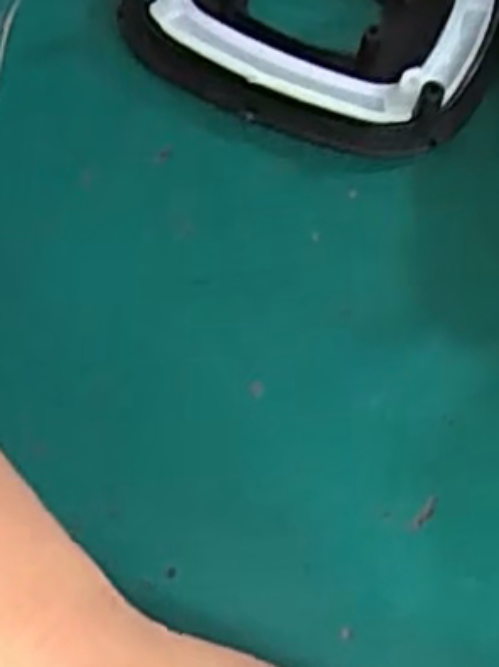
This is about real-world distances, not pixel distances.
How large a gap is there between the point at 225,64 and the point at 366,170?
5.2cm

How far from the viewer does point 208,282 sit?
0.965 ft

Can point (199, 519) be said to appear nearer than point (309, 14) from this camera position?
Yes

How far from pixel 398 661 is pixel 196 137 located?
6.05 inches

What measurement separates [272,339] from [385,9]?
4.73 inches

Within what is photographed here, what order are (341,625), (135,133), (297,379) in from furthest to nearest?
(135,133), (297,379), (341,625)

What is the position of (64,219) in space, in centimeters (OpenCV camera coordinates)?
(-5.1, -3.1, 30.6)

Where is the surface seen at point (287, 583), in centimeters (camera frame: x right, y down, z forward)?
(0.9, 5.8, 26.1)

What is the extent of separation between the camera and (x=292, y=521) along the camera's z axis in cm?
26.8

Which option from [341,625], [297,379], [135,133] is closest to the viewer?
[341,625]

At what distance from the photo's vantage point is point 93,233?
11.97 inches

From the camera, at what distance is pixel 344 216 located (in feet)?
1.01

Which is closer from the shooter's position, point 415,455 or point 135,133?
point 415,455

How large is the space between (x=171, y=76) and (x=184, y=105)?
11mm

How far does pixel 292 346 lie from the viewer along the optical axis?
28.7cm

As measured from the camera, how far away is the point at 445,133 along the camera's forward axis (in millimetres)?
320

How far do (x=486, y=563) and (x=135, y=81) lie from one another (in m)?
0.17

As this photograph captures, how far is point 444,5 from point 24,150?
132 mm

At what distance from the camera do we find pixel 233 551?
26.4 centimetres

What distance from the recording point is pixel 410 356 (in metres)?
0.29

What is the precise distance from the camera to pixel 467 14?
33.5cm

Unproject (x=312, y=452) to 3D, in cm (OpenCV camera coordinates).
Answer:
(1.6, 2.9, 27.7)

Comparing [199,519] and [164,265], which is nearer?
[199,519]
